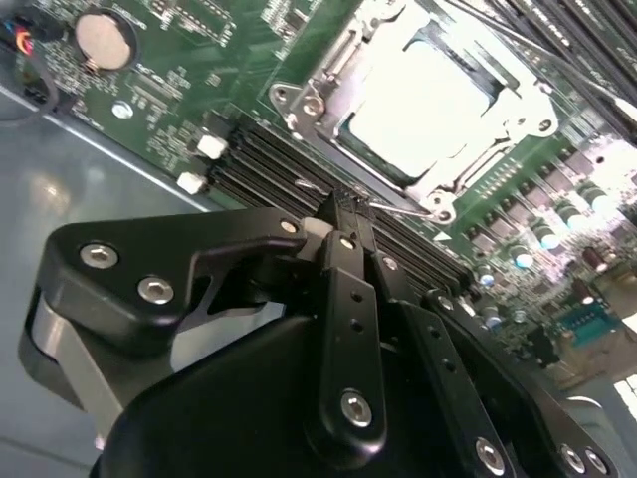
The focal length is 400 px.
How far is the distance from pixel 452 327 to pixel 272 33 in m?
0.122

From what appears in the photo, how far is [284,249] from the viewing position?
10.6 cm

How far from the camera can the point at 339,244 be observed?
0.384 feet

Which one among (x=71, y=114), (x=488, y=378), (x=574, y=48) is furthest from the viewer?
(x=71, y=114)

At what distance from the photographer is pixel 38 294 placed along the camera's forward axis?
7.0 centimetres

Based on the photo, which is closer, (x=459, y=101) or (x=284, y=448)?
(x=284, y=448)

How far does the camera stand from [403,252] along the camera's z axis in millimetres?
201

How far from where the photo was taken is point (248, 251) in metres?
0.098

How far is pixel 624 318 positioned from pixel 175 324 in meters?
0.205

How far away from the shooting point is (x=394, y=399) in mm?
77

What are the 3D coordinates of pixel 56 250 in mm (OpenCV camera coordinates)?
(-45, 2, 67)

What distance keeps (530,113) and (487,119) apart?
1.8 centimetres

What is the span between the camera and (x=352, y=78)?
15.0 centimetres

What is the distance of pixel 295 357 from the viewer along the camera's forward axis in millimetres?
76

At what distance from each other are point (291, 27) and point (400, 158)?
0.067 metres

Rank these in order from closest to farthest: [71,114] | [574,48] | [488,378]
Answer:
1. [488,378]
2. [574,48]
3. [71,114]

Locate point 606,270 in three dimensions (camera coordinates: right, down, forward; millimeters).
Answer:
(149, 17, 200)

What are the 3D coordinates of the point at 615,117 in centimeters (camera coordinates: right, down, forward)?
(11.8, -4.7, 15.4)

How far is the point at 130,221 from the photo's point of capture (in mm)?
82

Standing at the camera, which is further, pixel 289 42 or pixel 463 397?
pixel 289 42

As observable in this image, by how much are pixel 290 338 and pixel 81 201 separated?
15.5 cm
